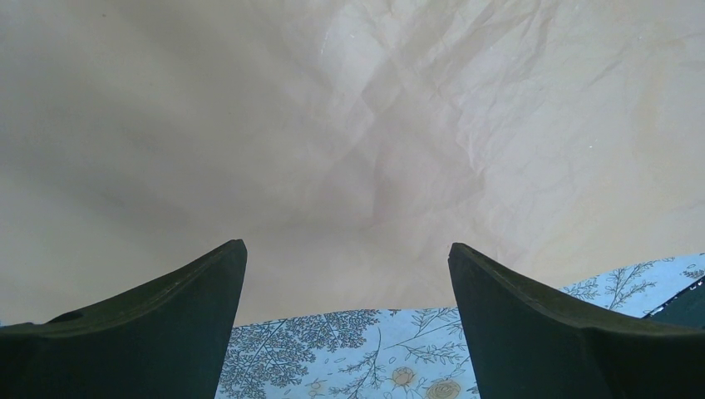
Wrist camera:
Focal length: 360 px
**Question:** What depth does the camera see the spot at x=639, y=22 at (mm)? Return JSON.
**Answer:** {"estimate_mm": 173}

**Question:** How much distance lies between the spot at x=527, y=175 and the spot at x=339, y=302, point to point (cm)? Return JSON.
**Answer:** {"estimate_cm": 14.2}

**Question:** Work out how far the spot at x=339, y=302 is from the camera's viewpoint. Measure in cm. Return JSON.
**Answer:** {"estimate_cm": 24.0}

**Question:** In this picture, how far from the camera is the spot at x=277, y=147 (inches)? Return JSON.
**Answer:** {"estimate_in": 7.6}

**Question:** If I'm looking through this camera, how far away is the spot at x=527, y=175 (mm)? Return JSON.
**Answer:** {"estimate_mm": 206}

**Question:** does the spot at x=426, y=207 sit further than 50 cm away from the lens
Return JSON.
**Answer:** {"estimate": false}

